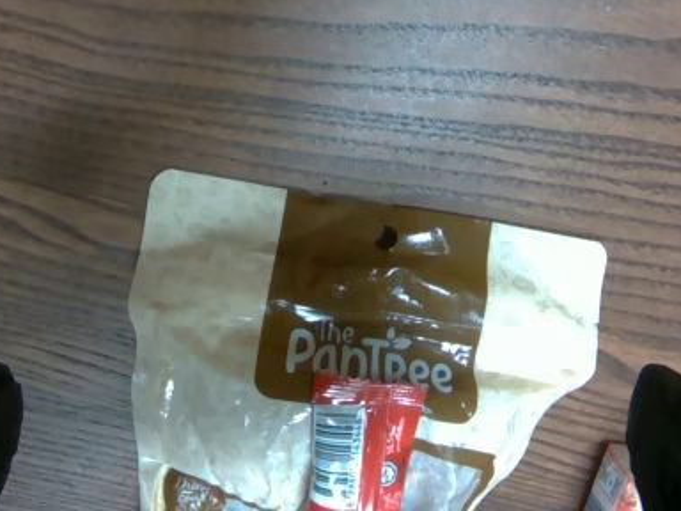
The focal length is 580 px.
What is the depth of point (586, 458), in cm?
21.9
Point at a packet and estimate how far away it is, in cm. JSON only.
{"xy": [293, 286], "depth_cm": 18.0}
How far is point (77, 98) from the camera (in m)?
0.180
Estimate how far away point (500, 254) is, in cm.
19.1
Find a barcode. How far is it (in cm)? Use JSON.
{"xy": [337, 421], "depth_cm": 17.2}
